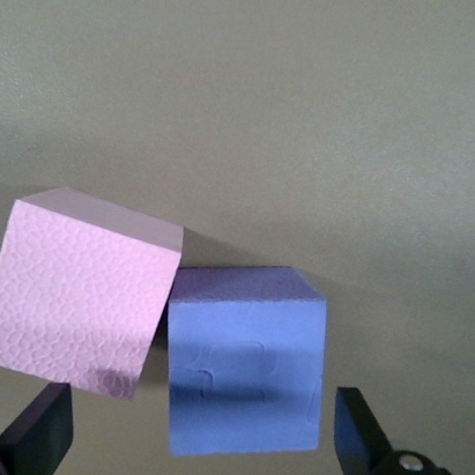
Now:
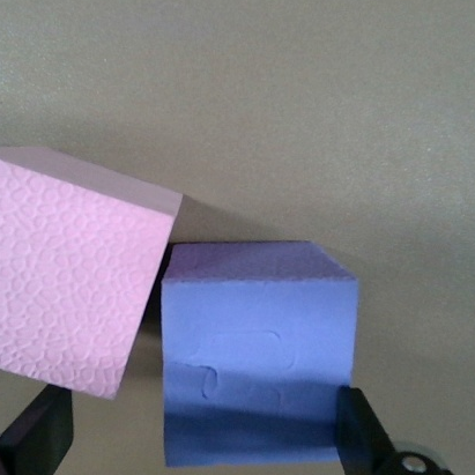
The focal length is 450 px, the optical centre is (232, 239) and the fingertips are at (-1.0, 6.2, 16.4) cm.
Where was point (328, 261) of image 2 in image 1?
[304, 285]
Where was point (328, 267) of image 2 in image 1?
[303, 290]
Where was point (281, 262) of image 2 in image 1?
[265, 285]
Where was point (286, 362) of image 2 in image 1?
[269, 367]
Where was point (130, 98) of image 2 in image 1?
[139, 144]
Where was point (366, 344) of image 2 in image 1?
[341, 354]
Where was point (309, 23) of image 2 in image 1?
[290, 85]
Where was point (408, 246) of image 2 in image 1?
[374, 271]
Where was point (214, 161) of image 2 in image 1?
[210, 199]
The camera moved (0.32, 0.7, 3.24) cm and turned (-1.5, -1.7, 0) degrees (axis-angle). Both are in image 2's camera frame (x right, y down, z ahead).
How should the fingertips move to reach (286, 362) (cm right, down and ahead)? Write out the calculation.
Same point in image 1: (269, 367)
Lens distortion: small
Corrected for the turn = (269, 367) rotated by (1.5, 1.7, 0) degrees = (282, 355)
Shift in y = 355 - 362 = -7 px, too small to triangulate
Depth by eye ≈ 13.9 cm
Right of the camera = (x - centre x) × depth / focal length = (286 - 232) × 13.9 / 450 = 1.7 cm
Down from the camera = (y - centre y) × depth / focal length = (362 - 239) × 13.9 / 450 = 3.8 cm
Offset = (right, down, depth) - fingertips = (1.7, 3.8, 13.9) - (-1.0, 6.2, 16.4) = (2.7, -2.4, -2.5) cm
Would the fingertips close on that exact spot? no
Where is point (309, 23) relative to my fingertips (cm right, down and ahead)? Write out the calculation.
Same point in image 1: (290, 85)
Lens distortion: small
Corrected for the turn = (290, 85) rotated by (1.5, 1.7, 0) degrees = (304, 71)
Shift in y = 71 - 23 = 48 px
Pixels from centre = 71 - 239 = -168 px
Depth = (focal length × move down - pixels from centre × move ahead) / shift = (450 × 0.7 - (-168) × 3.24) / 48 = (315 - (-544.32)) / 48 = 859.32 / 48 = 17.9 cm
Right of the camera = (x - centre x) × depth / focal length = (309 - 232) × 17.9 / 450 = 3.1 cm
Down from the camera = (y - centre y) × depth / focal length = (23 - 239) × 17.9 / 450 = -8.6 cm
Offset = (right, down, depth) - fingertips = (3.1, -8.6, 17.9) - (-1.0, 6.2, 16.4) = (4.1, -14.8, 1.5) cm
Would the fingertips close on that exact spot? no
